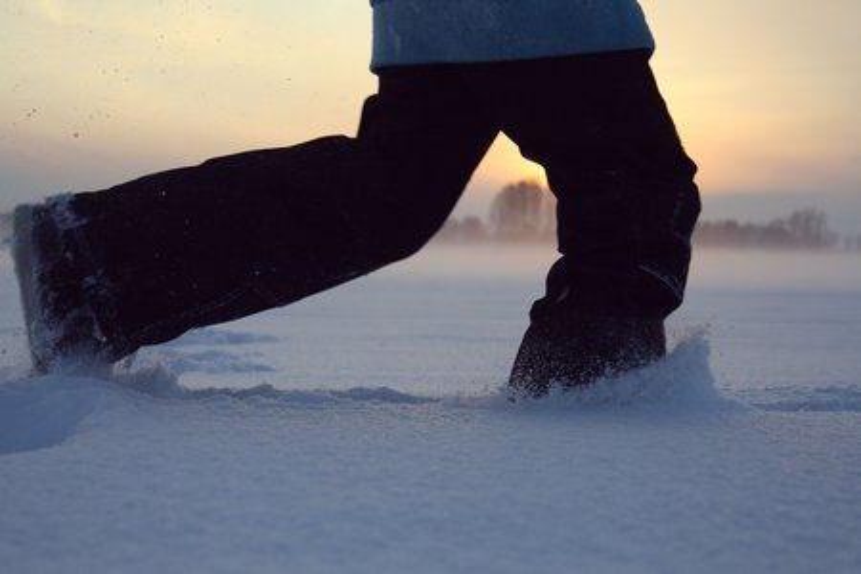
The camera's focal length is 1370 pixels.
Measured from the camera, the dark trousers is 6.9 feet away.
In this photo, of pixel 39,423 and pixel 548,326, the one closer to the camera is pixel 39,423.
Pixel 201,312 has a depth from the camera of 6.6 feet.
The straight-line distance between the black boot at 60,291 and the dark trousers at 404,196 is 1.7 feet.
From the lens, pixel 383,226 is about 6.8 feet away.
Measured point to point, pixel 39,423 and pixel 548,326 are 2.5 feet apart.
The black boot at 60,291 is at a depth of 6.4 feet.
